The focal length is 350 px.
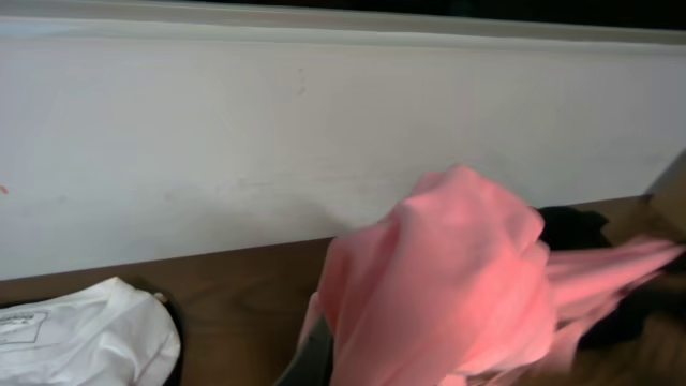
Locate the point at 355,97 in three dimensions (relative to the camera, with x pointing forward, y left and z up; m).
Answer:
(0.471, -0.013, 0.130)

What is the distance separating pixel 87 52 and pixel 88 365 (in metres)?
0.323

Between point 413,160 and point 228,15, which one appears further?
point 413,160

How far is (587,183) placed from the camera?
783 mm

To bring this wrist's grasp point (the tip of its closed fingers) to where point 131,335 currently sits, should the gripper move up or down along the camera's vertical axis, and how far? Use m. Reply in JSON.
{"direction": "down", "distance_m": 0.127}

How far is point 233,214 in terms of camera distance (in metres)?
0.549

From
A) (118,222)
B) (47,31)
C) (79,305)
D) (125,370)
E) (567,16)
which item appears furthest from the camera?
(567,16)

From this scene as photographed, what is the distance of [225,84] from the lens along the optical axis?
1.346 feet

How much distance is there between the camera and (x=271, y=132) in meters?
0.470

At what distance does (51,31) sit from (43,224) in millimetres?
268

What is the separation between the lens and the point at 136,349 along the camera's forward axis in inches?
15.08

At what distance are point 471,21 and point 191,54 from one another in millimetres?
375

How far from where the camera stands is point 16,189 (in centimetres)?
42.3

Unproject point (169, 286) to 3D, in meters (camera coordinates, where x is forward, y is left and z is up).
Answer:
(0.535, 0.272, -0.144)

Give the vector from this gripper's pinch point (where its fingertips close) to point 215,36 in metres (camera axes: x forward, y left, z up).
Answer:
(0.281, 0.140, 0.204)

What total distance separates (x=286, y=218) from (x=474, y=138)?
0.343m

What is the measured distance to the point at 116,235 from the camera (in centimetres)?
51.0

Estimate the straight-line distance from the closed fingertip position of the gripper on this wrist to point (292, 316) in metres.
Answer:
0.463

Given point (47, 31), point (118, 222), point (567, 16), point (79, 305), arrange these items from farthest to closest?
point (567, 16) > point (118, 222) > point (79, 305) > point (47, 31)

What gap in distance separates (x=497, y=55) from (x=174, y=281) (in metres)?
0.591

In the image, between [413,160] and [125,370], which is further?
[413,160]

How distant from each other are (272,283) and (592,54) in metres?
0.622

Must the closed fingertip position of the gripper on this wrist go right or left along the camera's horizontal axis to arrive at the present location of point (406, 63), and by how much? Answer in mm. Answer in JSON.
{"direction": "right", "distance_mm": 82}

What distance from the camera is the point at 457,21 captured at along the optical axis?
0.478 m

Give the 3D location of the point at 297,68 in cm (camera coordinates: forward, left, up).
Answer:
(42.1, 5.9, 15.2)

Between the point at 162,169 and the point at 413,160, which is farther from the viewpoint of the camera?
the point at 413,160

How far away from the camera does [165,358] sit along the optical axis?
0.410m
